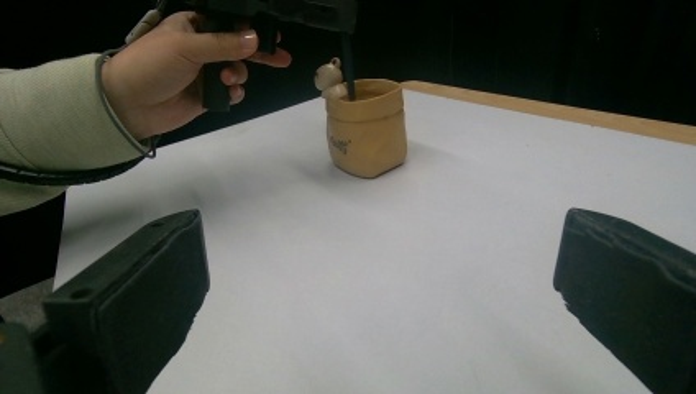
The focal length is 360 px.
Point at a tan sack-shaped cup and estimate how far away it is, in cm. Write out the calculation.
Position in the image: (366, 123)
Opposite edges: (327, 130), (404, 126)
Span in pixels = √((404 − 327)² + (130 − 126)²) = 77 px
Physical span ≈ 7.5 cm
Depth = focal length × physical span ÷ span in pixels = 360 × 7.5 ÷ 77 = 35.1 cm
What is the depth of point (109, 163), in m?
0.312
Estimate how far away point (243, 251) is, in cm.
27.4
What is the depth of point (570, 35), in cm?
123.9
